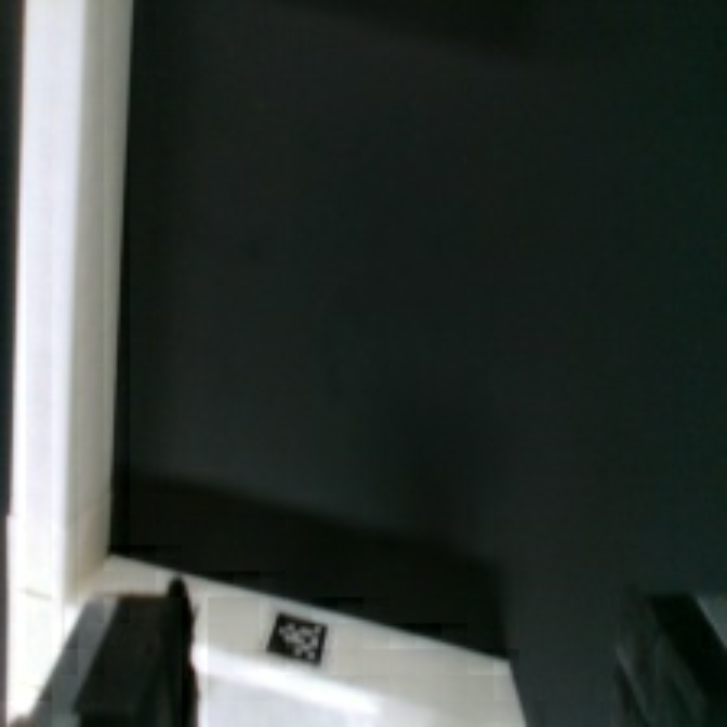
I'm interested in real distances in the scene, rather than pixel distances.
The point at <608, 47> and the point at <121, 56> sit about 18cm from each other.
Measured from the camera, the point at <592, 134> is 19cm away.
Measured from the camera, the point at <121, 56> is 19cm away.
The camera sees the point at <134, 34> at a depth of 20cm.
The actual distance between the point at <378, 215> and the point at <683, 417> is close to 12cm.
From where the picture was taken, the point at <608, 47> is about 19cm away.
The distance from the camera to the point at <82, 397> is 19cm.
